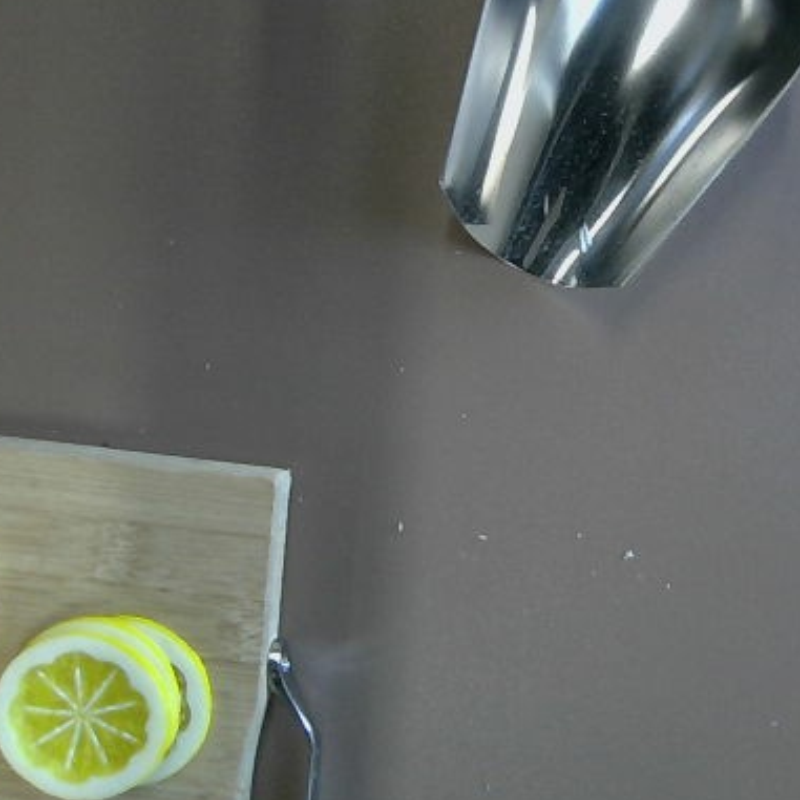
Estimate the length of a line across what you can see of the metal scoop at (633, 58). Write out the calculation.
Actual size ≈ 9.3 cm
Edge pixels: (482, 15), (777, 99)
Size in the image = √((777 - 482)² + (99 - 15)²) = 307 px
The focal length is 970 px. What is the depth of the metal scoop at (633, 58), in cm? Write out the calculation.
Distance from the camera = focal length × actual size / size in the image = 970 × 9.3 / 307 = 29.4 cm
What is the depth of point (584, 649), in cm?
34.5
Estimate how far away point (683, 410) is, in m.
0.338
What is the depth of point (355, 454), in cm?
33.9
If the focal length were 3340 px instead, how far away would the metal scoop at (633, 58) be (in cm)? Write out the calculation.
Distance from the camera = focal length × actual size / size in the image = 3340 × 9.3 / 307 = 101.2 cm
